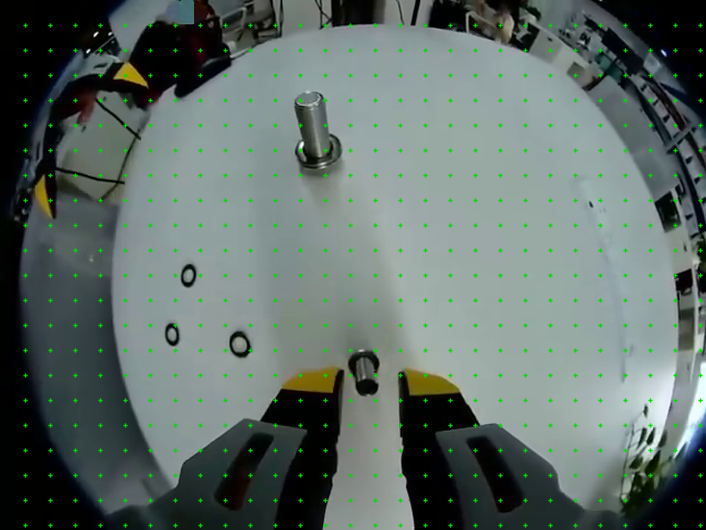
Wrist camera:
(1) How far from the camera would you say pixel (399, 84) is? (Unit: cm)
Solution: 20.5 centimetres
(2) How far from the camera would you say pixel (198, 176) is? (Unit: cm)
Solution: 17.4 centimetres
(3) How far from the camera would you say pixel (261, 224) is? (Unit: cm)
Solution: 16.2 centimetres
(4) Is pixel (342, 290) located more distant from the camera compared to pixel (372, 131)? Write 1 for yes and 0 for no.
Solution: 0
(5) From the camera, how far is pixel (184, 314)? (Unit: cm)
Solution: 14.5 centimetres
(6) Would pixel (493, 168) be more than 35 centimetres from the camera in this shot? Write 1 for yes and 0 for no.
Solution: 0
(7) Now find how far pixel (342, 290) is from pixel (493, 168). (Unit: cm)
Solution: 17.7 centimetres
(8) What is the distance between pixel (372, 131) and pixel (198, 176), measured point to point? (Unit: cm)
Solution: 17.2 centimetres
